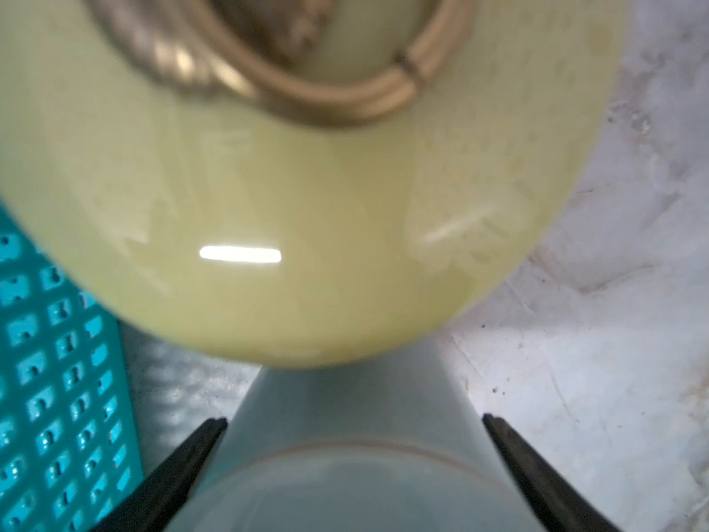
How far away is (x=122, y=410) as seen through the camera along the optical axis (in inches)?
5.10

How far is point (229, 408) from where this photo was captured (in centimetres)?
14.0

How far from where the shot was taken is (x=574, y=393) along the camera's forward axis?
0.136m

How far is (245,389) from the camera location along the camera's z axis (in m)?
0.138

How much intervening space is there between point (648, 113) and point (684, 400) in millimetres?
120

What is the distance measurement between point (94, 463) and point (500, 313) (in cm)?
16.8

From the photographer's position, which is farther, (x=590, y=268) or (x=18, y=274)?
(x=590, y=268)

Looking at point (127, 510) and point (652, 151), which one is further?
point (652, 151)

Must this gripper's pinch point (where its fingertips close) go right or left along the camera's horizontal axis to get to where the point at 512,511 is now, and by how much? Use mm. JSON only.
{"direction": "right", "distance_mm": 23}

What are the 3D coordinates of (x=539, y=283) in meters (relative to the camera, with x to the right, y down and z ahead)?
(0.079, 0.007, 0.127)

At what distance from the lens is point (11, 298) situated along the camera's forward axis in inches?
3.31

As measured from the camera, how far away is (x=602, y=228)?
0.122 meters

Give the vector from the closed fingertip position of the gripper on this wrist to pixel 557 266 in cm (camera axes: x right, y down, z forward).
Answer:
(8.4, -5.0, 2.9)

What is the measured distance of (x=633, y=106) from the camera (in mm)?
112

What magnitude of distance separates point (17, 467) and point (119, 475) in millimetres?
50

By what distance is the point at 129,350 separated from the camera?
135 millimetres

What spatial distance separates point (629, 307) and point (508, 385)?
0.060 meters

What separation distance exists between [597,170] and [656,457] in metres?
0.132

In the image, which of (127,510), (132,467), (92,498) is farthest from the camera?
(132,467)

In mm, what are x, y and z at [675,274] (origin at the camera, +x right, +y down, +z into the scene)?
(135, 3, 125)

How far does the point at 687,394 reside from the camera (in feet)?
0.445

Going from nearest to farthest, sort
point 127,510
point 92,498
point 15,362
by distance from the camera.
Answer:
point 127,510
point 15,362
point 92,498

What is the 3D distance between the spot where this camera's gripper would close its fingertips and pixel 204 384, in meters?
0.082

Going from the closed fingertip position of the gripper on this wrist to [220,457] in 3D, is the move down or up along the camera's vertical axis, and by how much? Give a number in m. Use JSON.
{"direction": "up", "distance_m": 0.017}

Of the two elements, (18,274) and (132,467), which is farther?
(132,467)

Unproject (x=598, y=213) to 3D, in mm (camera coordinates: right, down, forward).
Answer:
(99, -20, 120)

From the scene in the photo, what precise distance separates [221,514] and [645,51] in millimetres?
179
